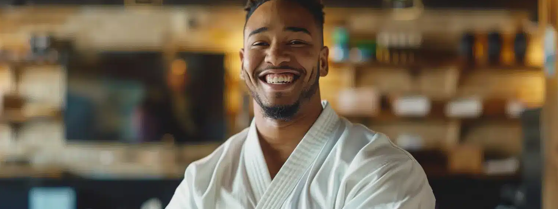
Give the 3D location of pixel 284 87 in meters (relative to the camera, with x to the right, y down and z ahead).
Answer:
(0.01, -0.03, 1.08)

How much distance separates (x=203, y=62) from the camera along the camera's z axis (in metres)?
4.87

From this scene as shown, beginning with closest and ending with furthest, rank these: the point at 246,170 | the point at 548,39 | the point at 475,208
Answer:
the point at 246,170, the point at 548,39, the point at 475,208

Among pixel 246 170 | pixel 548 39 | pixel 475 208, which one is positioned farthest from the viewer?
pixel 475 208

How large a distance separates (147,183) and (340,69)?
1.76 m

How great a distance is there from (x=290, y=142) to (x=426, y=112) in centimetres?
387

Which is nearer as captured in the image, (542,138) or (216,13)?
(542,138)

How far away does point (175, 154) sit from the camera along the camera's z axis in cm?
504

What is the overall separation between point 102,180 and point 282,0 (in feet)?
13.3

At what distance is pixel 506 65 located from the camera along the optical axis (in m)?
4.90

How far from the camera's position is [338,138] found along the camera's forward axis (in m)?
1.14

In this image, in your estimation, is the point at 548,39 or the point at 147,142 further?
the point at 147,142

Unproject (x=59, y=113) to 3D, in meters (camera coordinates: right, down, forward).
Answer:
(-1.72, 0.07, 4.93)

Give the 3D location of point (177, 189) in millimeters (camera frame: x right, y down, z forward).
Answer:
(-200, 167, 1235)

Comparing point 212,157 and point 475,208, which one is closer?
point 212,157

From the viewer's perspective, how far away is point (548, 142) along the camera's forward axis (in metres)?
3.09

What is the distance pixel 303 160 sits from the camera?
113 centimetres

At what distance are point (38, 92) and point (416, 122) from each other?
3035 mm

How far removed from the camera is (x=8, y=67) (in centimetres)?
499

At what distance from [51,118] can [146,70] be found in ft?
2.75

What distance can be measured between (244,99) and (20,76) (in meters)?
1.83

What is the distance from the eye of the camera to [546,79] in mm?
3112

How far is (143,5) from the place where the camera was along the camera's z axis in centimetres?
492
